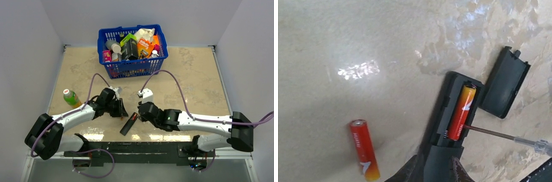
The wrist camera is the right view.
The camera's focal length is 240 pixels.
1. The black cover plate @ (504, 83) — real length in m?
~0.060 m
